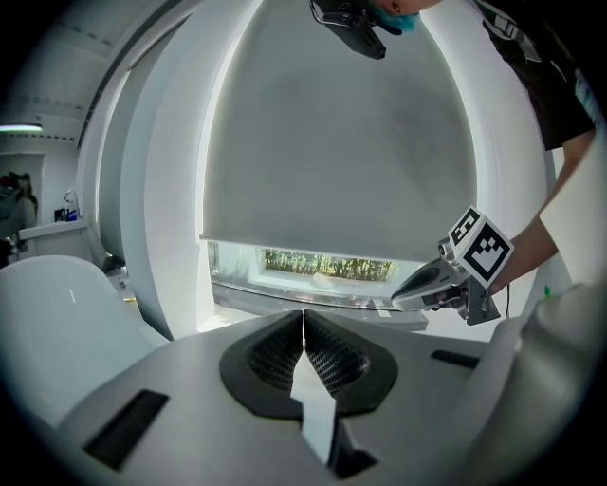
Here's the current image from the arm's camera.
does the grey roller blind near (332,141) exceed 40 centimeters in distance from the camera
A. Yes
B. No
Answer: B
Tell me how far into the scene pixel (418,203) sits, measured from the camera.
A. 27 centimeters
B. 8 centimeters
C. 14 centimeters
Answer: A
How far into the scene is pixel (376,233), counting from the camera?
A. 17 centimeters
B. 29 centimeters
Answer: B
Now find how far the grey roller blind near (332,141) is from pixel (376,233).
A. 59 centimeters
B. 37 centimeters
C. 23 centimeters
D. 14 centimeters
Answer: C
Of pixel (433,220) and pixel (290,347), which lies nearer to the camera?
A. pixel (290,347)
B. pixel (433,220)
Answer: A
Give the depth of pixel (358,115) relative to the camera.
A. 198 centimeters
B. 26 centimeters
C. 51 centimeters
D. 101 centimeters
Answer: B
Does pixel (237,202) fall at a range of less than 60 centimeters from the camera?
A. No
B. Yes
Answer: B
